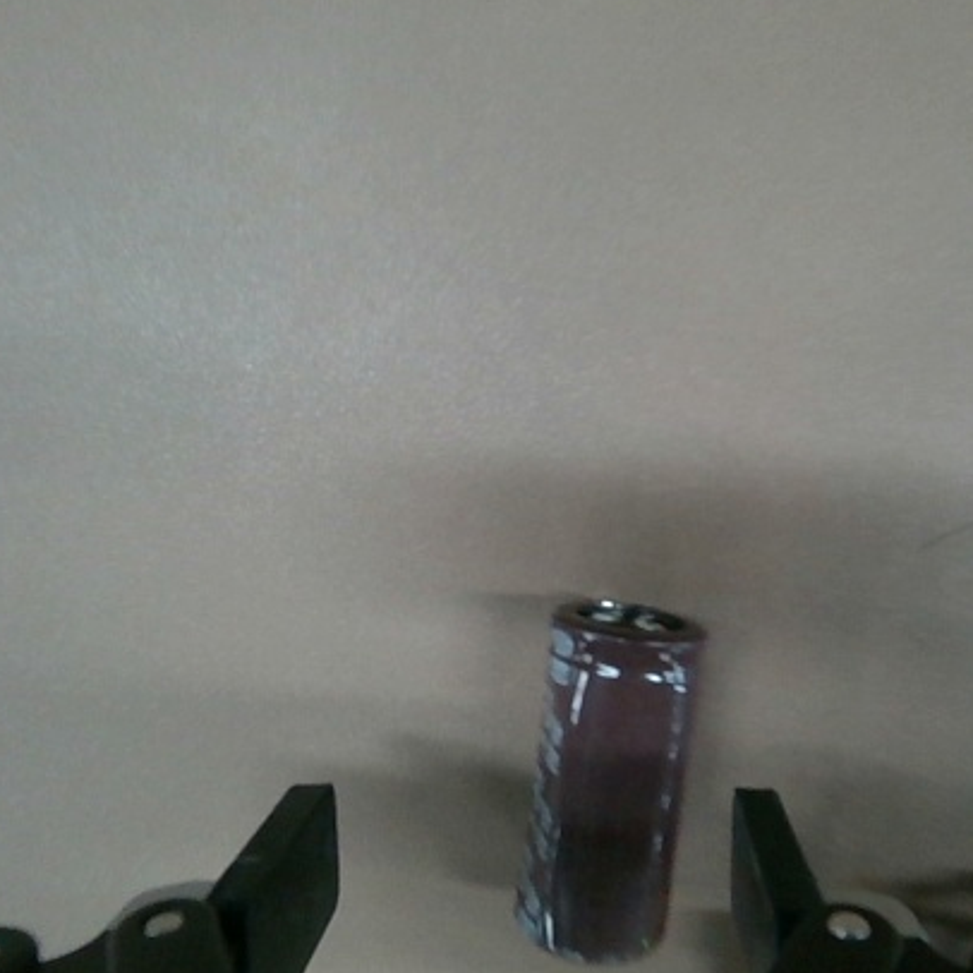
[request] does the tool need to go right to center on the upright electrolytic capacitor
[reply] yes
[request] If I'm looking through this camera, how far away is the upright electrolytic capacitor?
[reply] ~16.8 cm
